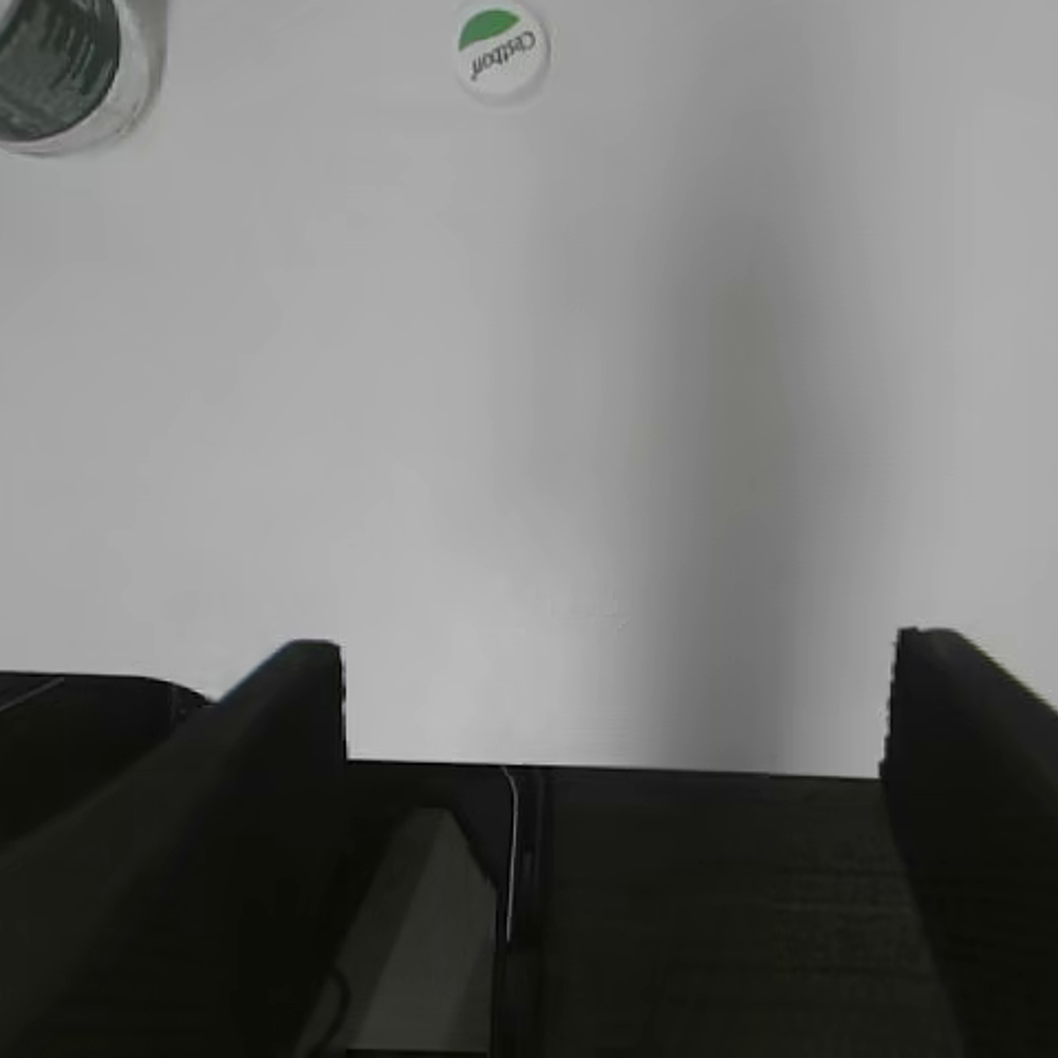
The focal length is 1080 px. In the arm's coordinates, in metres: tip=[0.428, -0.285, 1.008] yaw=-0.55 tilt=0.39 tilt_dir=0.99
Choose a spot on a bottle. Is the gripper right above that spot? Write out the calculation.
Bottle: pixel (38, 76)
Spot straight below the gripper: (600, 544)
Error right in the image ~ -0.142 m
Error up in the image ~ 0.125 m
Image right, in the arm's axes = (cos(yaw), sin(yaw)) = (cos(-0.55), sin(-0.55)) = (0.853, -0.523)
Image up, in the arm's axes = (-sin(yaw), cos(yaw)) = (0.523, 0.853)
Move = error right * image right + error up * image up = -0.142 * (0.853, -0.523) + 0.125 * (0.523, 0.853) = (-0.056, 0.181) m
New position = tip + move = (0.428, -0.285) + (-0.056, 0.181) = (0.372, -0.104) m
Distance to move = sqrt((-0.056)**2 + 0.181**2) = 0.189 m
Lined up (within 0.02 m)? 0.189 >= 0.02, so no
